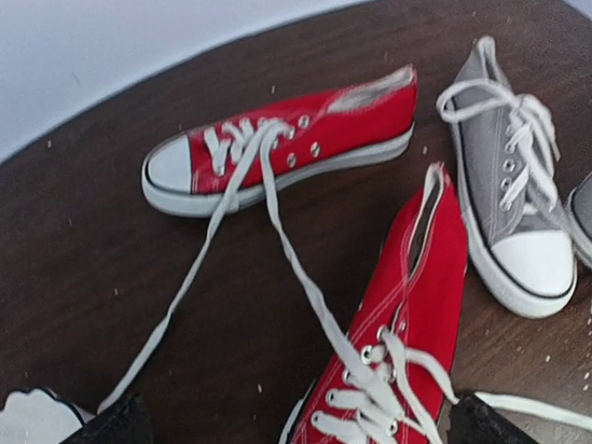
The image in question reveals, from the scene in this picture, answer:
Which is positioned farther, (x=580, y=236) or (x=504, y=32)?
(x=504, y=32)

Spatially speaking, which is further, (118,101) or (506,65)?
(118,101)

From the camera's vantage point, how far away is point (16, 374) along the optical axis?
0.26 m

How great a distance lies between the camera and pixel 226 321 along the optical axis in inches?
10.51

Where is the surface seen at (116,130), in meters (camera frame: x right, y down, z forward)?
(-0.217, -0.112, 0.396)

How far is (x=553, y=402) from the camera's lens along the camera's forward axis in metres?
0.20

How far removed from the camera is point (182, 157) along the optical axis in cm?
29.5

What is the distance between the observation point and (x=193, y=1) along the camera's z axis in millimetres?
409

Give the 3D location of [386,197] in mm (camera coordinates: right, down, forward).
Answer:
(77, -21, 303)

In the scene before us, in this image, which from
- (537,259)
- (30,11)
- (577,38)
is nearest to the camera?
(537,259)

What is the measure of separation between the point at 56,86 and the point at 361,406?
524 millimetres

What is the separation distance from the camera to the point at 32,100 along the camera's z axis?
402mm

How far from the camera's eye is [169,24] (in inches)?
16.55

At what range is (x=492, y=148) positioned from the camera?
0.26 m

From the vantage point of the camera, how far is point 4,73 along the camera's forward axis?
1.150 ft

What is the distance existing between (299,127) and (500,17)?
16.48 inches

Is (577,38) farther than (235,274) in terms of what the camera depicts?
Yes

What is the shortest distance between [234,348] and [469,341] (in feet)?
0.57

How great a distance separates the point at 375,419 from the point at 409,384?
3.1 centimetres

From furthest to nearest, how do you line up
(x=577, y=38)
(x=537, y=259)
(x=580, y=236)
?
(x=577, y=38) → (x=580, y=236) → (x=537, y=259)

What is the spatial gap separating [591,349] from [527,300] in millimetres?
93

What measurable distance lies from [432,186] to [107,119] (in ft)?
1.30

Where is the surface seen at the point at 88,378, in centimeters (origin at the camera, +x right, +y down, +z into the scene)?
(-17.6, 13.2, 25.3)
